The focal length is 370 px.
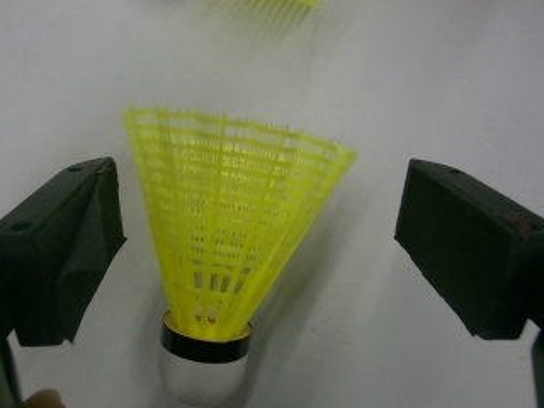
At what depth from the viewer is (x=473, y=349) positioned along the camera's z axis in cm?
13.5

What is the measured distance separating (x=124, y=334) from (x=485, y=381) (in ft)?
0.409

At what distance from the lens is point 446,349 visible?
134 mm

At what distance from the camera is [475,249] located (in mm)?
80

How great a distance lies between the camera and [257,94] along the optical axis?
144mm

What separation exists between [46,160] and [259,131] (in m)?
0.078

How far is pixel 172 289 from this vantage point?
0.096 metres

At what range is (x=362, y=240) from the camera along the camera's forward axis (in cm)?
13.7

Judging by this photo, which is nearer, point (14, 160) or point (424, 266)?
point (424, 266)

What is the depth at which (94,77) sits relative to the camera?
0.136 meters

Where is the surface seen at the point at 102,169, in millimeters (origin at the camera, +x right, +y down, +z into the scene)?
(-43, -9, 91)

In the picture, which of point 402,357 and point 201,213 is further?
point 402,357

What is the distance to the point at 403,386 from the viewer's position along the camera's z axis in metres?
0.129

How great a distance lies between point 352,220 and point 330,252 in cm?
1.5

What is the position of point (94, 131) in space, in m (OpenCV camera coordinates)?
(-0.066, -0.027, 0.131)

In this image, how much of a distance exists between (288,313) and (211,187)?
0.062 metres

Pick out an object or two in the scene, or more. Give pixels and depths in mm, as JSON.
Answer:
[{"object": "yellow shuttlecock", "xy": [237, 247], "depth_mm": 92}]

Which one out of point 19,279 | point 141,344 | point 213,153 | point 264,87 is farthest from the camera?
point 264,87
